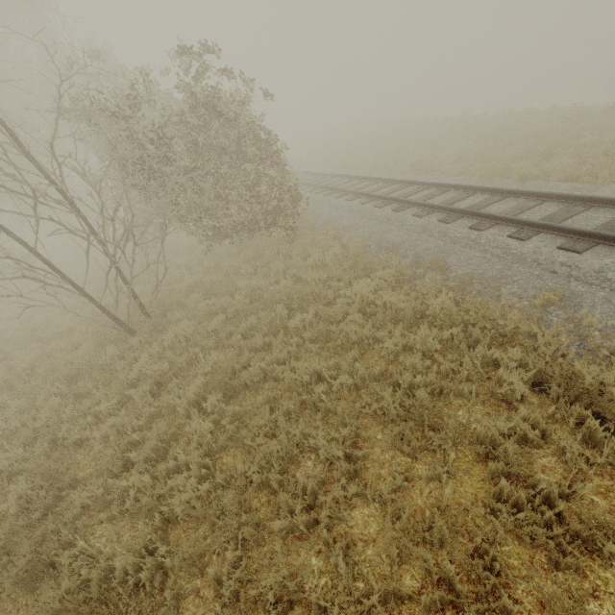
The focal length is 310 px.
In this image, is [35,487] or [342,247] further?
[342,247]

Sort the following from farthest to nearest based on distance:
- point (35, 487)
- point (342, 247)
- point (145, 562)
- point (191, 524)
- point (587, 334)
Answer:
point (342, 247) > point (35, 487) > point (587, 334) > point (191, 524) > point (145, 562)

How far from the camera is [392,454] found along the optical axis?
13.2 ft

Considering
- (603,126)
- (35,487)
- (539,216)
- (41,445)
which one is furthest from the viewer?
(603,126)

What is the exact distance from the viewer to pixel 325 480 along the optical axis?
3.88 meters

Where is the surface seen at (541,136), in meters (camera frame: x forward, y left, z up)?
(12.68, -9.65, 7.03)

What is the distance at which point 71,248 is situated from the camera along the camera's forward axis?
20.7 m

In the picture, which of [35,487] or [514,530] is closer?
[514,530]

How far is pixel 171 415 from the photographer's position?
18.6 ft

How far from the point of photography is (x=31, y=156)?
585cm

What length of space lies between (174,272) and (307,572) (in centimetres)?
959

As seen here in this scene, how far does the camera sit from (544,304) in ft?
15.8

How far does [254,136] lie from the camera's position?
9367mm

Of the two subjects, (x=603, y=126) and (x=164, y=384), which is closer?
(x=164, y=384)

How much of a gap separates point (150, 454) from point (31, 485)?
5.87ft

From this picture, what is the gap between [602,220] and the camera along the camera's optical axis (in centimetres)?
607

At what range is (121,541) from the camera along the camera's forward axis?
398 centimetres

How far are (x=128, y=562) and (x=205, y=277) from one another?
7472 mm

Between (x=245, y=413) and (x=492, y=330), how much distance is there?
4.30m

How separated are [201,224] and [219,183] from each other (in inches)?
55.3

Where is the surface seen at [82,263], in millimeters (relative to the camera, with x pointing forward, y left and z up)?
(16578, 12149, 2357)

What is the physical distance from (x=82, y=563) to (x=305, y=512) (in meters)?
2.71
